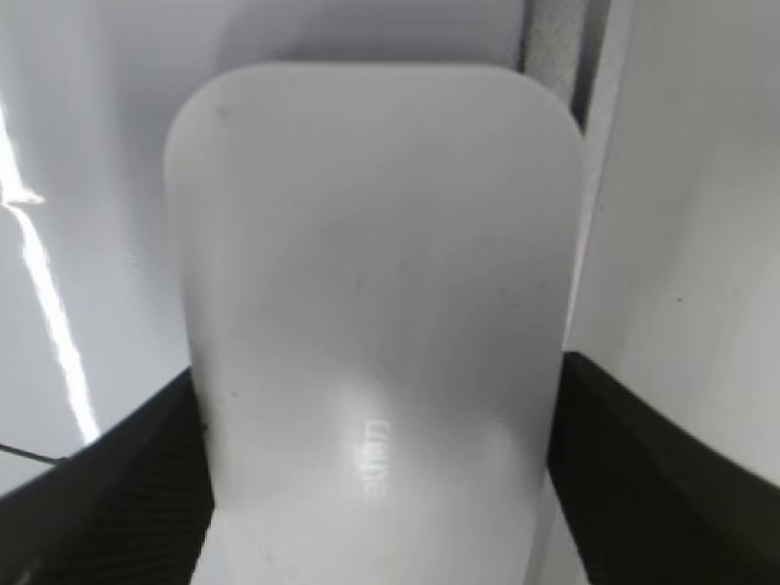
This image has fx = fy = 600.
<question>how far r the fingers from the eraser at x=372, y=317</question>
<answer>~31 mm</answer>
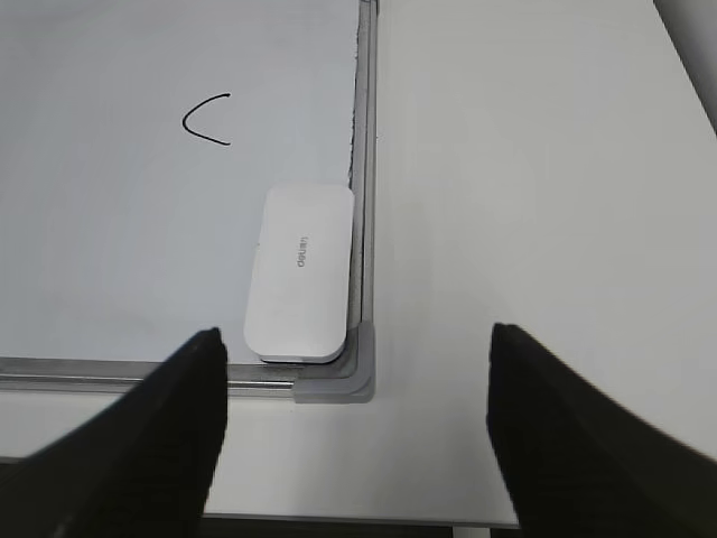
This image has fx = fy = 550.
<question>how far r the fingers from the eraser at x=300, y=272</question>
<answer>~244 mm</answer>
